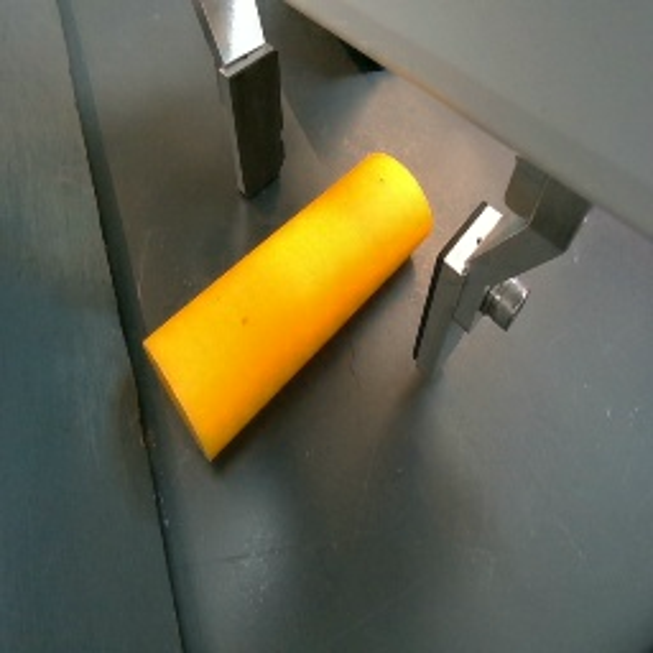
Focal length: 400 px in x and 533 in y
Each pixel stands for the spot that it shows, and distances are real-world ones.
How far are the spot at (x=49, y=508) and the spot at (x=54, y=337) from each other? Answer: Approximately 3.7 centimetres
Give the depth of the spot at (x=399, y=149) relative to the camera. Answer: Approximately 18.7 centimetres
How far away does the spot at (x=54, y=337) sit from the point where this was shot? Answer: Approximately 10.6 centimetres
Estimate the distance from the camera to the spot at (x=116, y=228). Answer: Approximately 15.6 centimetres
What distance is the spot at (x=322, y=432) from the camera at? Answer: Approximately 12.7 centimetres
